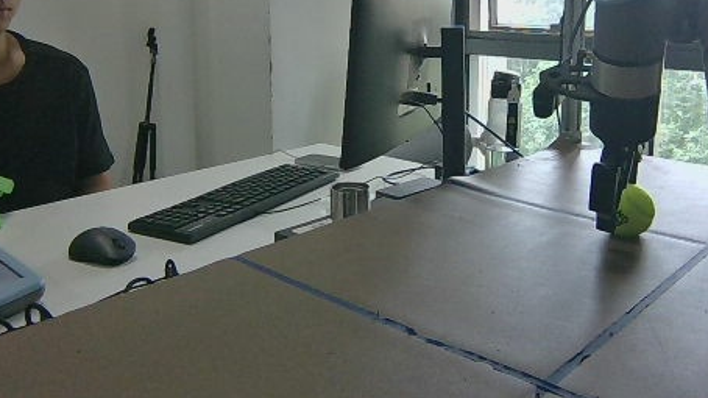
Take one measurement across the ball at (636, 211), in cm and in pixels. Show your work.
Physical size ≈ 6.2 cm
Endpoints: (631, 238), (641, 187)
Size in the image = √((641 − 631)² + (238 − 187)²) = 52 px
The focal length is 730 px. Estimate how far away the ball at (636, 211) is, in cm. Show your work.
Depth = focal length × physical size / size in the image = 730 × 6.2 / 52 = 87.0 cm
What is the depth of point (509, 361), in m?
0.60
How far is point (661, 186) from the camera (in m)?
1.12
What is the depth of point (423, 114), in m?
1.35
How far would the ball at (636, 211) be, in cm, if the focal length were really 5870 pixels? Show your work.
Depth = focal length × physical size / size in the image = 5870 × 6.2 / 52 = 699.9 cm
